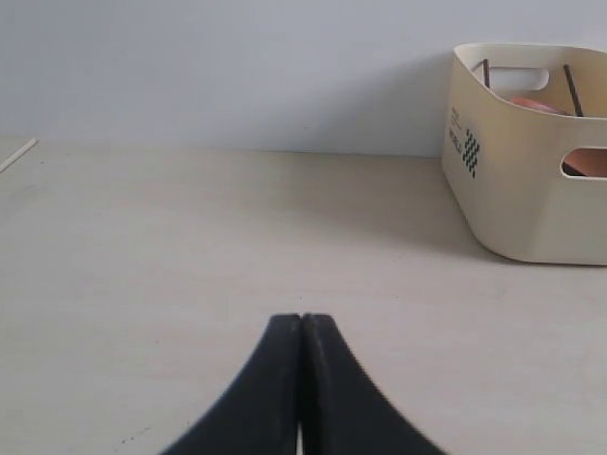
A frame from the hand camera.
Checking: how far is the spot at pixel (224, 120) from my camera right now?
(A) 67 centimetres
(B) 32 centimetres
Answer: A
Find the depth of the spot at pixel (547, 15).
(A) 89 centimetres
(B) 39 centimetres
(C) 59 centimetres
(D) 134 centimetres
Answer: C
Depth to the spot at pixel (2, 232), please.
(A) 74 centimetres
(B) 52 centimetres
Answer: B
